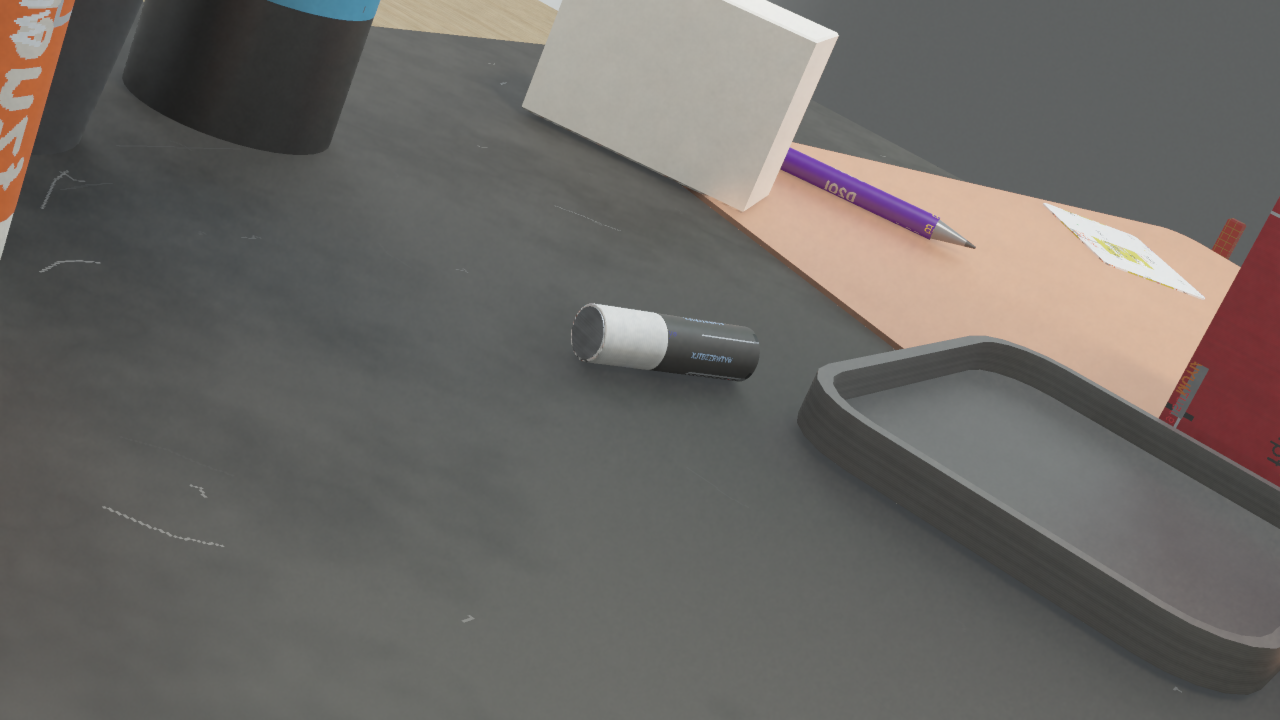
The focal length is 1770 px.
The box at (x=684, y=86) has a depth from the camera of 608 millimetres.
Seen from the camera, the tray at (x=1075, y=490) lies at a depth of 469 millimetres.
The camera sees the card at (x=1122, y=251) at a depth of 826 millimetres.
